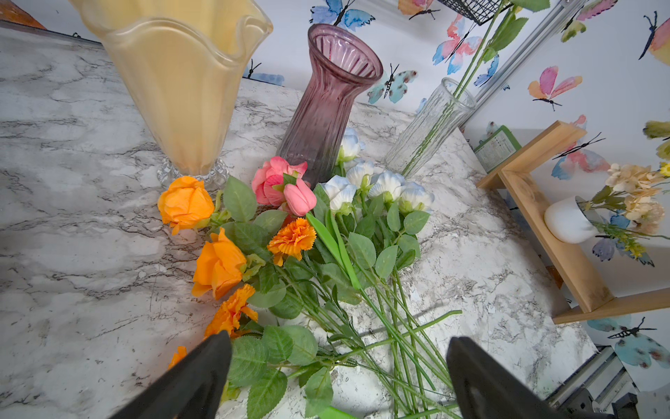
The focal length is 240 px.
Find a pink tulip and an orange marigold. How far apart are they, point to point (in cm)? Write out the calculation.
Pink tulip: pixel (301, 198), depth: about 30.2 cm
Orange marigold: pixel (294, 239), depth: about 28.5 cm
Gap in the image plane: about 4.8 cm
Depth gap = 30.2 - 28.5 = 1.7 cm
Straight-line distance = sqrt(gap in the image plane^2 + depth gap^2) = sqrt(4.8^2 + 1.7^2) = 5.1 cm
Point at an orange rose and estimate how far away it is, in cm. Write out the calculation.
Position in the image: (185, 203)
Edges: (177, 178), (193, 228)
Apparent size = sqrt((193 - 177)^2 + (228 - 178)^2) = 52 px
Actual size: about 6.1 cm
Depth = focal length * actual size / apparent size = 240 * 6.1 / 52 = 28.2 cm
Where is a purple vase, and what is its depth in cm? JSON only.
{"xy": [312, 119], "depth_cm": 32.5}
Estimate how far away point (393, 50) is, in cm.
57.9
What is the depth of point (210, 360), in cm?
8.4
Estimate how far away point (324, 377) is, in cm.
26.8
